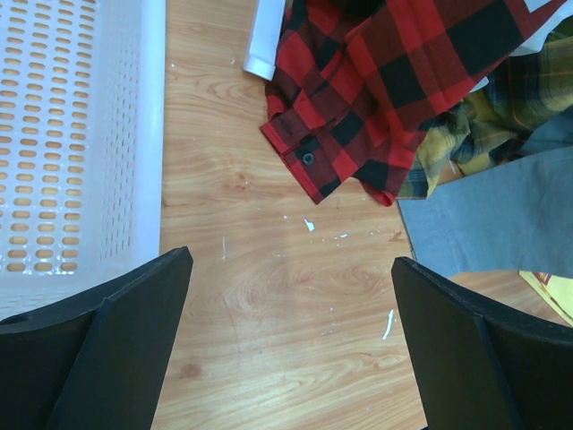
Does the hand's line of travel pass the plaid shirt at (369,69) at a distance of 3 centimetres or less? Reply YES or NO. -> NO
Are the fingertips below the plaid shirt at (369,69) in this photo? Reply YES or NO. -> YES
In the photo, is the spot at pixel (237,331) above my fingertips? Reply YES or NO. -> NO
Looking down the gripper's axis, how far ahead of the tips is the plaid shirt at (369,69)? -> ~8.7 inches
